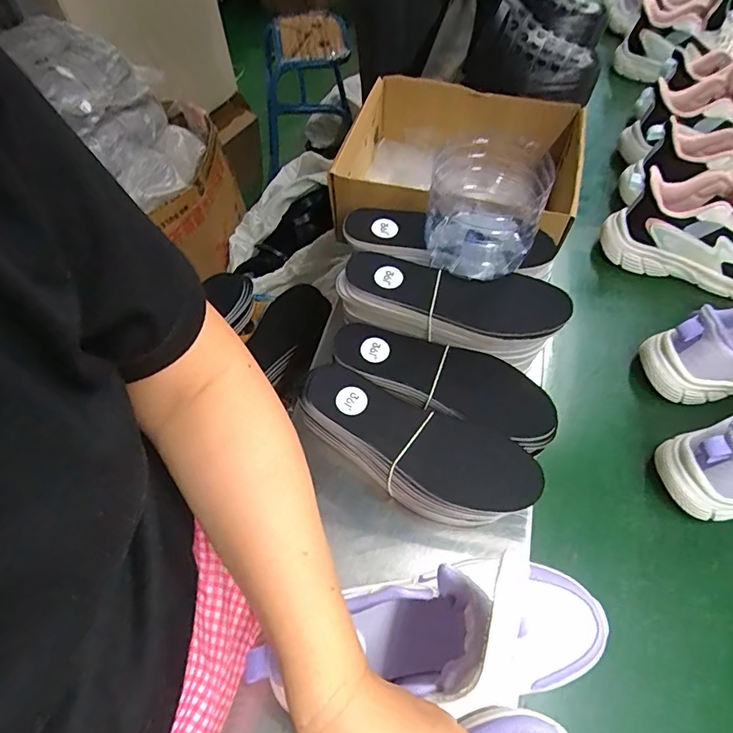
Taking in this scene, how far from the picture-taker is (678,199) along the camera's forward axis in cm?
60.1

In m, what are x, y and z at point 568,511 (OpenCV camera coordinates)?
(0.195, 0.140, 0.463)

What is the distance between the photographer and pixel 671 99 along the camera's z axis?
0.683 m

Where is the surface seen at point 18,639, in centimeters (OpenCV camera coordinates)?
(-11.1, 8.7, 15.3)

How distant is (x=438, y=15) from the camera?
39.05 inches

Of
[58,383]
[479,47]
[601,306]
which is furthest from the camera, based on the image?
[479,47]

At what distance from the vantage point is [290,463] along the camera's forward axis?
0.883ft

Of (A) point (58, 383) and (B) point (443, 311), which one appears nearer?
(A) point (58, 383)

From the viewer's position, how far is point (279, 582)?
0.784 feet

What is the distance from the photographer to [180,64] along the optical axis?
5.156ft

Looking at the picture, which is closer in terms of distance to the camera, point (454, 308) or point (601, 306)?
point (454, 308)

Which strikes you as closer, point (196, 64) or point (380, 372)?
point (380, 372)

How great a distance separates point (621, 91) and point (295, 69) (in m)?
0.852

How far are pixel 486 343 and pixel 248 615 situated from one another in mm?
297

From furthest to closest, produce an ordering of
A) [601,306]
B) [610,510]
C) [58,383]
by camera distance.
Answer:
[601,306] > [610,510] > [58,383]

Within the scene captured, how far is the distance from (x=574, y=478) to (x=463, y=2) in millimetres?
1039

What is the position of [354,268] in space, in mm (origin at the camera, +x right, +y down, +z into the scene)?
(-12, -98, 481)

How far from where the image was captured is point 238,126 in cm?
158.6

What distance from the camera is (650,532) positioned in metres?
0.445

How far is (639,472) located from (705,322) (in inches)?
6.14

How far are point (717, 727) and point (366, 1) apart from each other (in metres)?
1.268

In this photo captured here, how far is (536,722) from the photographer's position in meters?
0.315

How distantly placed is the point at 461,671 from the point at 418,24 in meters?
1.159
